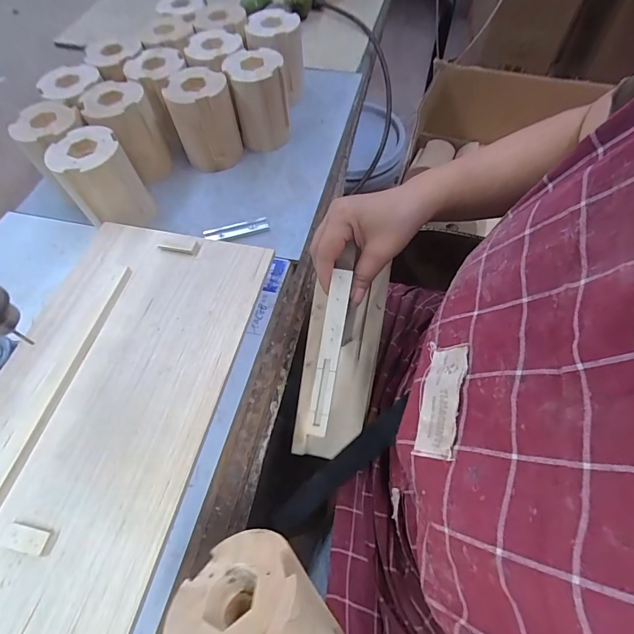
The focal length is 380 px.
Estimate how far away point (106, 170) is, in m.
0.417
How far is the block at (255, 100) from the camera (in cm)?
51.8
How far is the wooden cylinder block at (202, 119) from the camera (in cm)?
50.6
